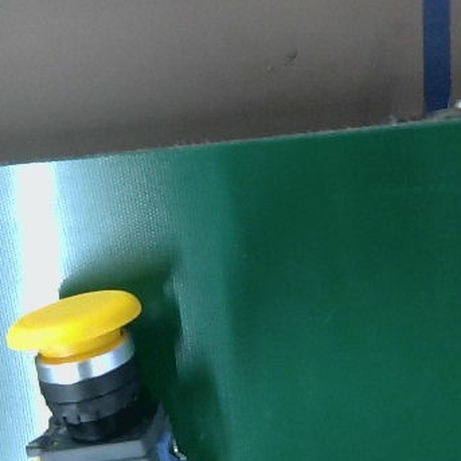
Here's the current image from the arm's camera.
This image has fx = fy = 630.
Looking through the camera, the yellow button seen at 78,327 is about 18 cm away.
